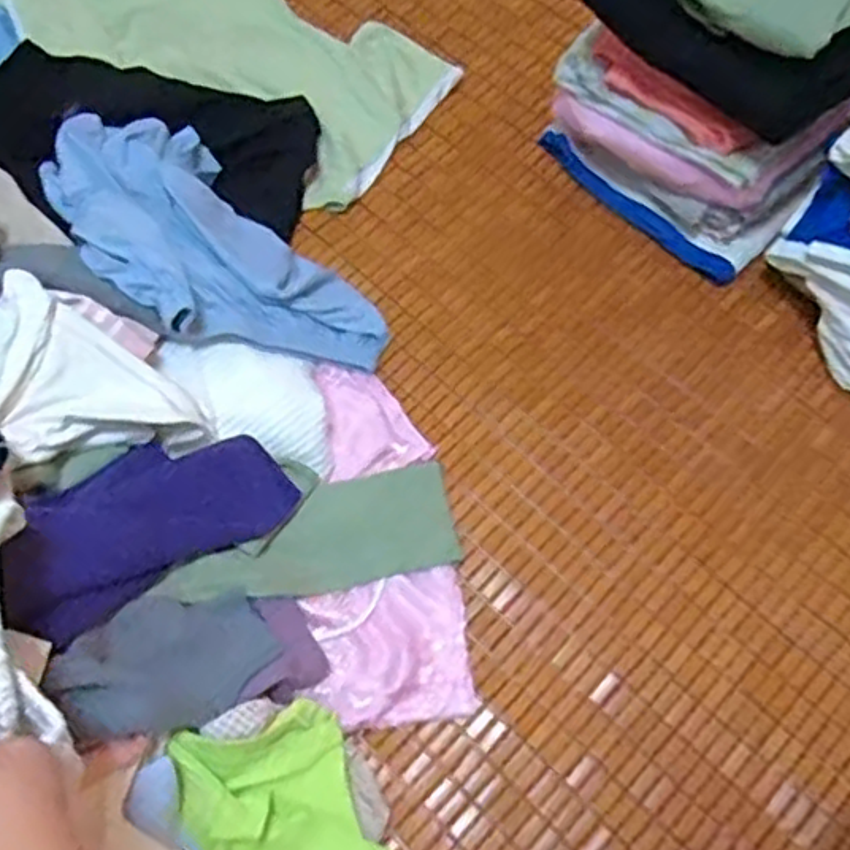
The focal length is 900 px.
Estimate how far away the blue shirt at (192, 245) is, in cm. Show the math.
Opposite edges: (83, 114), (343, 366)
Real size ≈ 35.3 cm
Size in pixels = √((343 - 83)² + (366 - 114)²) = 362 px
Distance = focal length · real size / size in pixels = 900 · 35.3 / 362 = 87.8 cm
